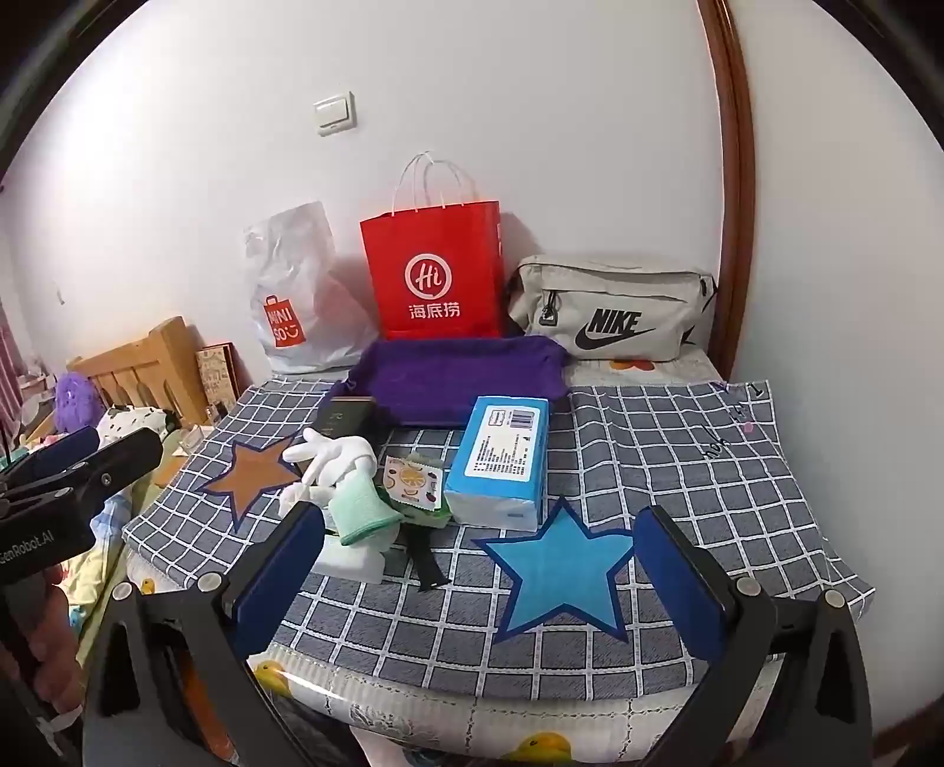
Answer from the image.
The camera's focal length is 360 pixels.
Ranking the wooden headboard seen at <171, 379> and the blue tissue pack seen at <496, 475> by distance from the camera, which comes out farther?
the wooden headboard
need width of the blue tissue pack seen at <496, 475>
9.3 centimetres
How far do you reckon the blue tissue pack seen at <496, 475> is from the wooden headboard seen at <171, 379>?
109.9 centimetres
